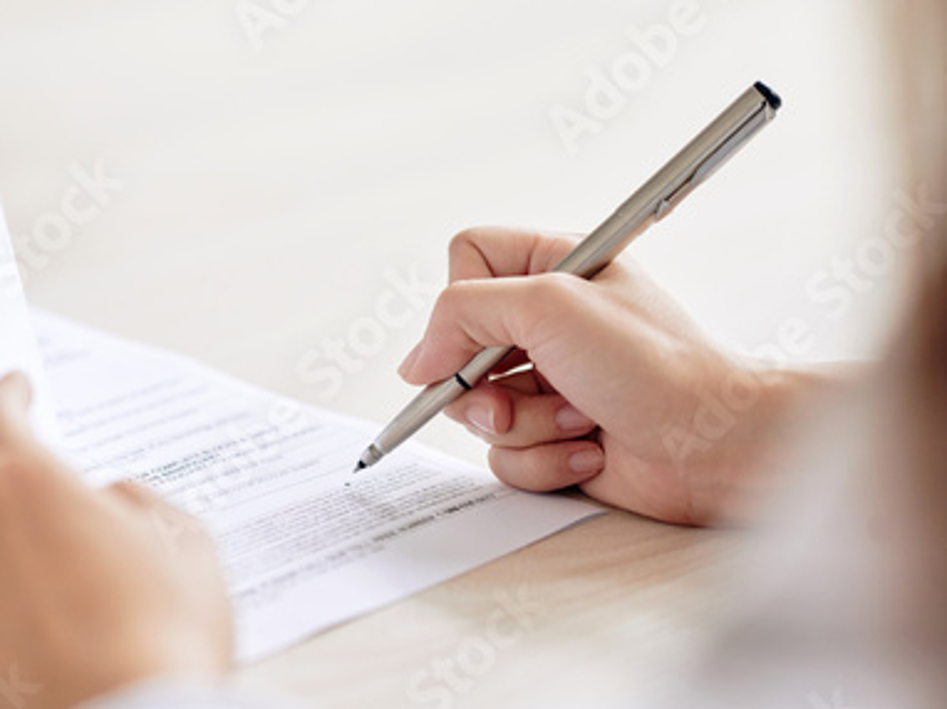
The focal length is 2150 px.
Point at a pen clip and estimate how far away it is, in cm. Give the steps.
Location: (715, 159)
Opposite edges: (655, 219), (772, 107)
Apparent size = sqrt((772 - 655)^2 + (219 - 107)^2) = 162 px
Actual size: about 4.0 cm
Depth = focal length * actual size / apparent size = 2150 * 4.0 / 162 = 53.1 cm
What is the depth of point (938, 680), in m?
0.375
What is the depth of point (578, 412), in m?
0.549
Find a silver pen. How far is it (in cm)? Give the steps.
Location: (603, 246)
Opposite edges: (355, 469), (772, 92)
Apparent size = sqrt((772 - 355)^2 + (469 - 92)^2) = 562 px
Actual size: about 13.9 cm
Depth = focal length * actual size / apparent size = 2150 * 13.9 / 562 = 53.2 cm
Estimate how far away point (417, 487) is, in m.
0.547
